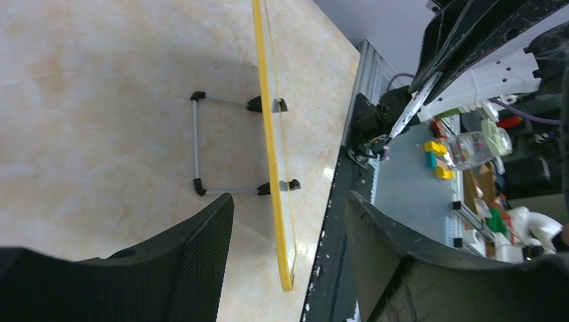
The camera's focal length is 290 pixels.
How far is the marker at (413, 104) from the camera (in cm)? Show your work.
Real size ≈ 6.7 cm
Edge pixels: (392, 138), (434, 74)
Size in the image = √((434 - 392)² + (138 - 74)²) = 77 px
Depth = focal length · real size / size in the image = 290 · 6.7 / 77 = 25.2 cm
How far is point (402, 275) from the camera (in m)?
0.072
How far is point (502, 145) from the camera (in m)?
0.867
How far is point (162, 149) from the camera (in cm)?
38.7
